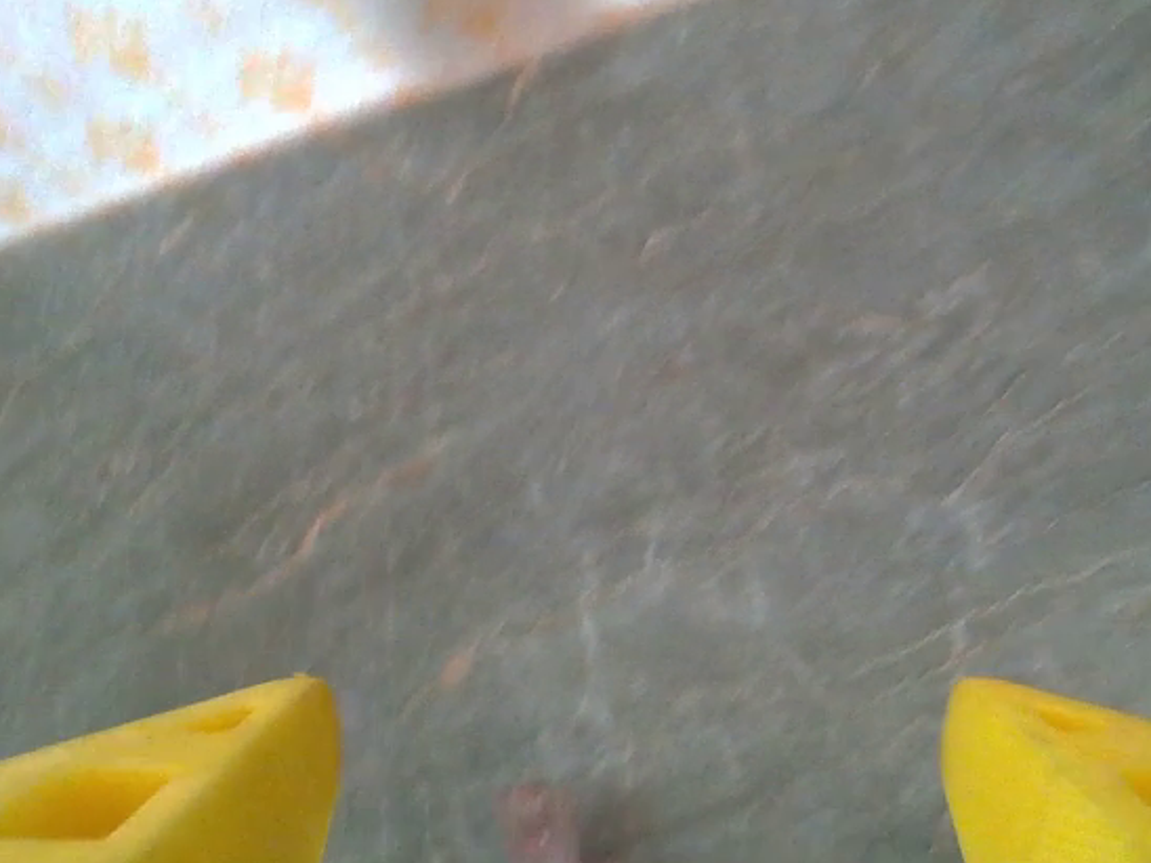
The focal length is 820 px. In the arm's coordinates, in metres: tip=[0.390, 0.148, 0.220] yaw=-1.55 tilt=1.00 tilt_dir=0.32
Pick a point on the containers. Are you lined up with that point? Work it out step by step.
Containers: at (549, 859)
Where the gripper would land if lowered vertically: (906, 791)
Error right in the picture ≈ -0.110 m
Error up in the picture ≈ -0.019 m
Picture right, in the arm's axes = (cos(yaw), sin(yaw)) = (cos(-1.55), sin(-1.55)) = (0.021, -1.000)
Picture up, in the arm's axes = (-sin(yaw), cos(yaw)) = (1.000, 0.021)
Move = error right × picture right + error up × picture up = -0.110 × (0.021, -1.000) + (-0.019) × (1.000, 0.021) = (-0.021, 0.110) m
Target = tip + move = (0.390, 0.148) + (-0.021, 0.110) = (0.369, 0.258) m
Length of the move = √((-0.021)² + 0.110²) = 0.112 m
Lined up (within 0.02 m)? 0.112 ≥ 0.02, so no
